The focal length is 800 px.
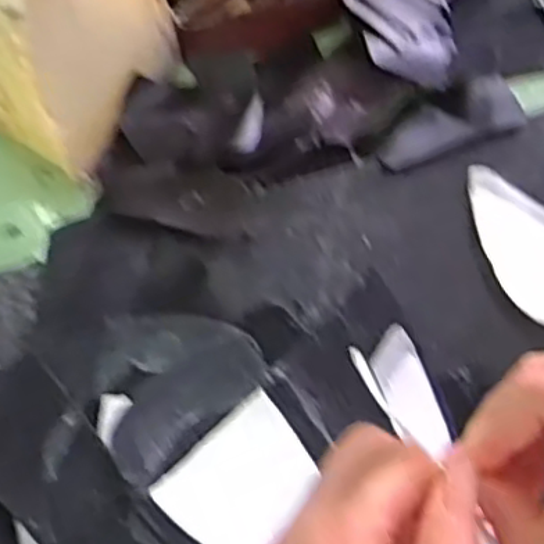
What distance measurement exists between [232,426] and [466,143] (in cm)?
24.0

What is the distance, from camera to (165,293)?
459mm

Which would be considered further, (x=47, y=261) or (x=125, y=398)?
(x=47, y=261)

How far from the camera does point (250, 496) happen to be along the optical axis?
1.273 feet

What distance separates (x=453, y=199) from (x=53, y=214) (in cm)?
25.5

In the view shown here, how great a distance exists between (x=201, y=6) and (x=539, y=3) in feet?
0.817

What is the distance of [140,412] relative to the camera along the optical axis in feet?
1.350

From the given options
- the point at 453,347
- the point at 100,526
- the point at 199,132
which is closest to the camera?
the point at 100,526

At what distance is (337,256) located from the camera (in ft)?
1.582

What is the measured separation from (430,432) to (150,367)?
0.486 feet

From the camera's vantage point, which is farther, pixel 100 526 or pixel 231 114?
pixel 231 114

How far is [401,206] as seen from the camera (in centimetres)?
49.1

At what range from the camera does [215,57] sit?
0.543 metres

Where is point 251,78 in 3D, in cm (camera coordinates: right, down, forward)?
(-1.4, -13.3, 54.3)

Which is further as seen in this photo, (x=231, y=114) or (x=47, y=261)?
(x=231, y=114)

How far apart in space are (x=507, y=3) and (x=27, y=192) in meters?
0.370

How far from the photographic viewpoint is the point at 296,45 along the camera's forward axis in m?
0.558

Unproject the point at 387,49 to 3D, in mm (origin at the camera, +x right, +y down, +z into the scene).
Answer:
(77, -147, 518)

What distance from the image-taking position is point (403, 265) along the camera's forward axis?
1.573 ft

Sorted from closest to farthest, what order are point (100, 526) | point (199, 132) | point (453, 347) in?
point (100, 526) < point (453, 347) < point (199, 132)

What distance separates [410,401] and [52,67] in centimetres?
26.1

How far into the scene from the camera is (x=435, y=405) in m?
0.410

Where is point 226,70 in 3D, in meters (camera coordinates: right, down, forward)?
(-0.031, -0.139, 0.545)
